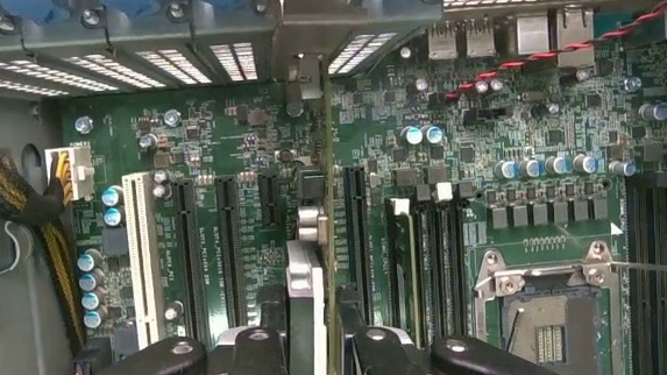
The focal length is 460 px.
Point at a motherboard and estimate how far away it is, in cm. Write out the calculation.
Pixel: (479, 186)
Endpoints: (72, 214), (638, 214)
Size in the image = 638 - 72 = 566 px
Real size ≈ 28.1 cm
Distance from the camera = focal length · real size / size in the image = 460 · 28.1 / 566 = 22.8 cm
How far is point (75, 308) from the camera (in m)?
0.212
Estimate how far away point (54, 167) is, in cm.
18.8
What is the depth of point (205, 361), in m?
0.096
